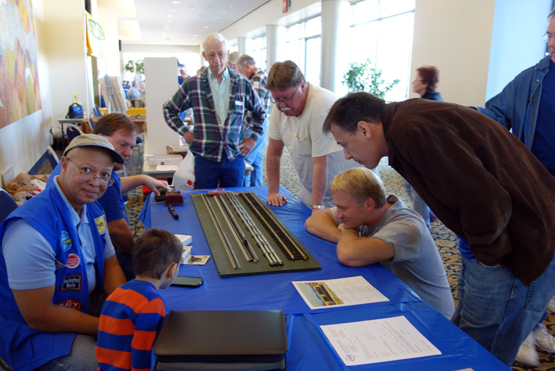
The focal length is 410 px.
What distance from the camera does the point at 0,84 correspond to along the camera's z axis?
3.49 meters

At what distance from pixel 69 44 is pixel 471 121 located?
9.01 m

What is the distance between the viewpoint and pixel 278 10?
1267 cm

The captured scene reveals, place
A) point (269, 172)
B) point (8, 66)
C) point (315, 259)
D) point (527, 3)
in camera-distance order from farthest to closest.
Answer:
1. point (527, 3)
2. point (8, 66)
3. point (269, 172)
4. point (315, 259)

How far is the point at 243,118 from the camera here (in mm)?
3258

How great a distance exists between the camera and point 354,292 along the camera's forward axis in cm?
140

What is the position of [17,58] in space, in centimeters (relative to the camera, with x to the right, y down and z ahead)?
(-278, -135, 440)

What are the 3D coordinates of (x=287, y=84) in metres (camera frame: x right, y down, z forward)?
(0.05, -0.55, 2.28)

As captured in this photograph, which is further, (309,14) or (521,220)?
(309,14)

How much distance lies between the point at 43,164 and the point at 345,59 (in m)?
6.84

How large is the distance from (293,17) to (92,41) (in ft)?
18.2

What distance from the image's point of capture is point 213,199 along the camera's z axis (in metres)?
2.52

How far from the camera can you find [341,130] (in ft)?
4.60

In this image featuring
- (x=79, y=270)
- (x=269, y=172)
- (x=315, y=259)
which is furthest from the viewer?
(x=269, y=172)

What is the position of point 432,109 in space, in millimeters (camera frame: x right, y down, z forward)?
(425, -210, 1154)

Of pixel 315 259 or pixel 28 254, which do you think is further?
pixel 315 259

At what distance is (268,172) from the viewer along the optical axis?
268cm

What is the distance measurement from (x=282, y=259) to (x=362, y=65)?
7.25m

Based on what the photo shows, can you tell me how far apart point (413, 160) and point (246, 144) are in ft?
7.12

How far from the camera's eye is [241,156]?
3.23m

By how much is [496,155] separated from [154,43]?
3385 centimetres

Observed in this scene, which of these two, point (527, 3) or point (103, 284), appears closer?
point (103, 284)

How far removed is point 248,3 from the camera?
45.7 feet
